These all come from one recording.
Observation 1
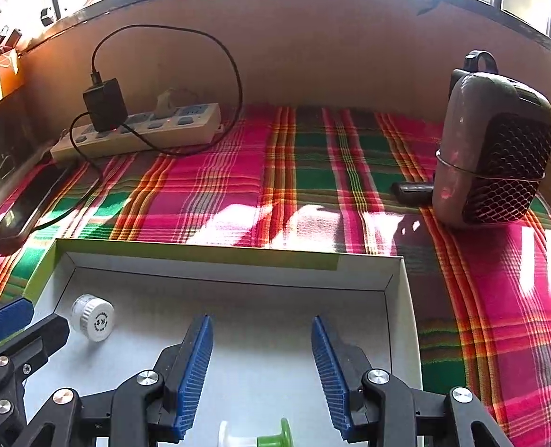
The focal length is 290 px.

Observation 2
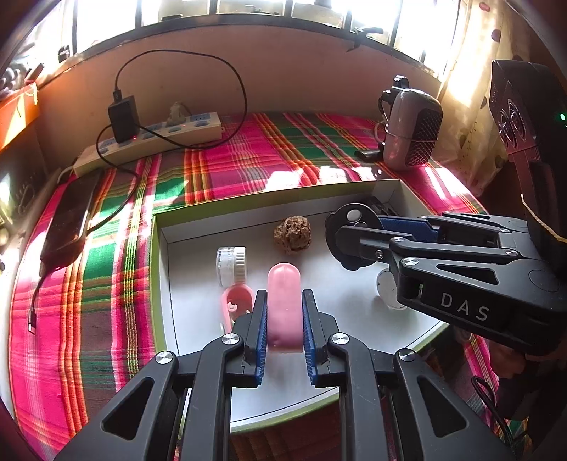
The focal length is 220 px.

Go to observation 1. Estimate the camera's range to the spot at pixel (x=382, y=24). 30.7 cm
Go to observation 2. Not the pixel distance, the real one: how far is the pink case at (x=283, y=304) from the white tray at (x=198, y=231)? 10.0 cm
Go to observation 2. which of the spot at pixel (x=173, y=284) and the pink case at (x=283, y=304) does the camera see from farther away the spot at pixel (x=173, y=284)
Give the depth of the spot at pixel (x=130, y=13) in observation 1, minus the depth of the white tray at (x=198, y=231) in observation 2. 13.8 cm
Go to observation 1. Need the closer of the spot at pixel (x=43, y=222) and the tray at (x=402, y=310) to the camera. the tray at (x=402, y=310)
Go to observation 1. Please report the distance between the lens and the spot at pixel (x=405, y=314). 13.5 cm
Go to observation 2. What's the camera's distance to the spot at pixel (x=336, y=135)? 35.2 cm
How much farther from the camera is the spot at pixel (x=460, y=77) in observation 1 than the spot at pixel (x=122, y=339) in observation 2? 5.4 cm
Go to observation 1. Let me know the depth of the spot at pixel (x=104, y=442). 10.7 cm
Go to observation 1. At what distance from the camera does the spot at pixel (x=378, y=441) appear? 5.0 cm
